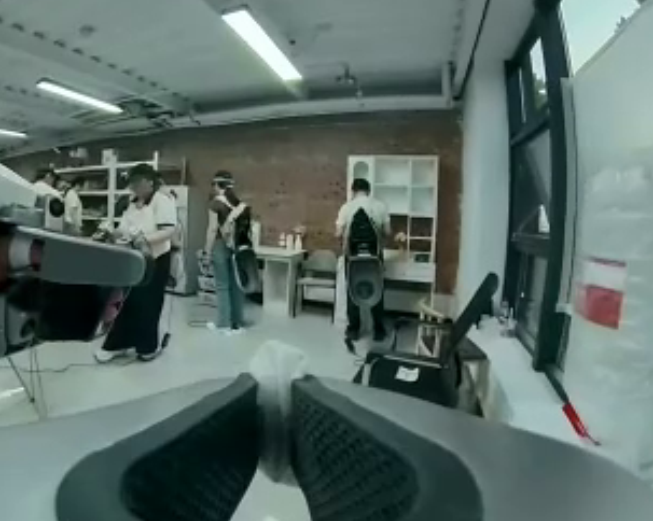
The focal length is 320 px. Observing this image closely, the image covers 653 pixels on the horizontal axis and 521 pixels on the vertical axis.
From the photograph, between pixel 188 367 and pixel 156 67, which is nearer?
pixel 188 367

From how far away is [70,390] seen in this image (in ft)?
5.49

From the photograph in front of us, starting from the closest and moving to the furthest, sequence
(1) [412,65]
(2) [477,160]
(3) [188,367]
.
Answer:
(3) [188,367] → (2) [477,160] → (1) [412,65]

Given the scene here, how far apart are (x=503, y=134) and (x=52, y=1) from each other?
4045mm

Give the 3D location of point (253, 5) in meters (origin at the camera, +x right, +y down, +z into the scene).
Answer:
(-0.530, -2.089, 2.085)

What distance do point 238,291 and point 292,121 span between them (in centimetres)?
246.5

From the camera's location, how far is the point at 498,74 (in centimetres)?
247.2

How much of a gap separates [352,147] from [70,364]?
3.83 metres

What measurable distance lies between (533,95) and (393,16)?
1316mm

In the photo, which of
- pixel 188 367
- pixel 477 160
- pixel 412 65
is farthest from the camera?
pixel 412 65

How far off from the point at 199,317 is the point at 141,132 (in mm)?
3322

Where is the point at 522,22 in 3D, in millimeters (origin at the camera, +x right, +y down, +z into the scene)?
(1462, -1598, 1787)

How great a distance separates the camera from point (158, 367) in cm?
224.5

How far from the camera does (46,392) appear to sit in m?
1.57

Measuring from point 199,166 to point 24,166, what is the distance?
12.303ft

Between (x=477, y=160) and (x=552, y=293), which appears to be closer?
(x=552, y=293)

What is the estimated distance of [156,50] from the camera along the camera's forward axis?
8.792 feet

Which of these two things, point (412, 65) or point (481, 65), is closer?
point (481, 65)

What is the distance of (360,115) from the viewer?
389.1 centimetres

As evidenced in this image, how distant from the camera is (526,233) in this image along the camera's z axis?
7.735 feet

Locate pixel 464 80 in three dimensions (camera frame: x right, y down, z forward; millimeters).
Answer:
(1613, -1949, 3204)

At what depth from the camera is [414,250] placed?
147.69 inches

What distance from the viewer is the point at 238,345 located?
285.7 centimetres
